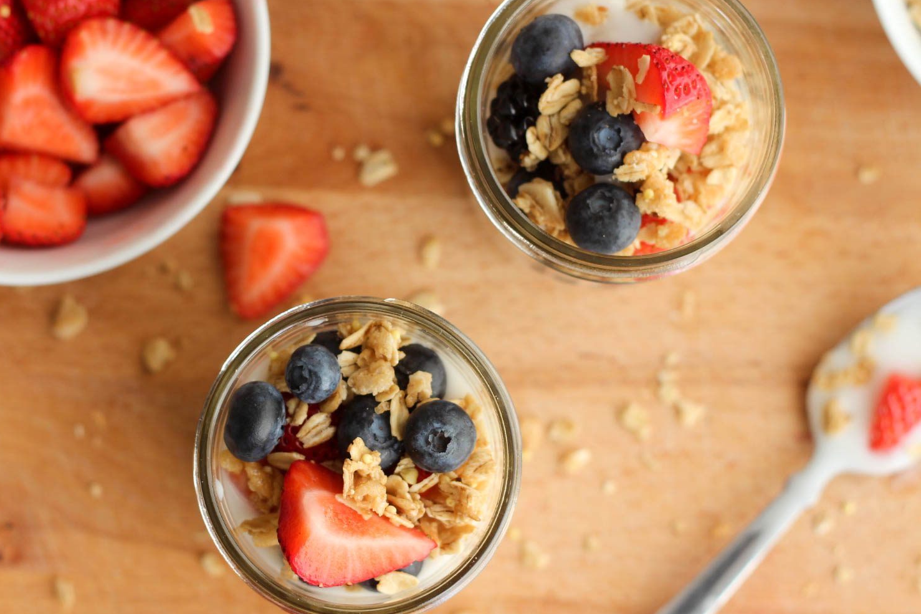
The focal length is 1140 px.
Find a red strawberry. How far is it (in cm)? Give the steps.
Location: (338, 533)
Opposite edges: (281, 502), (408, 565)
Span in the image = √((408 − 281)² + (565 − 502)²) = 142 px
True span ≈ 3.0 cm
Depth = focal length × true span ÷ span in the image = 1140 × 3.0 ÷ 142 = 24.1 cm
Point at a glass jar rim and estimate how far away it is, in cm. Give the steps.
Location: (490, 404)
Opposite edges: (234, 570), (483, 354)
Span in the image = √((483 − 234)² + (570 − 354)²) = 330 px
True span ≈ 7.4 cm
Depth = focal length × true span ÷ span in the image = 1140 × 7.4 ÷ 330 = 25.6 cm
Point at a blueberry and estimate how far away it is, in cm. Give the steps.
Location: (255, 421)
Opposite edges: (245, 460), (264, 382)
Span in the image = √((264 − 245)² + (460 − 382)²) = 80 px
True span ≈ 1.7 cm
Depth = focal length × true span ÷ span in the image = 1140 × 1.7 ÷ 80 = 24.2 cm
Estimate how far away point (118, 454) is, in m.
0.308
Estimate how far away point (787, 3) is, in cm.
31.1
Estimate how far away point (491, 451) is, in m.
0.264
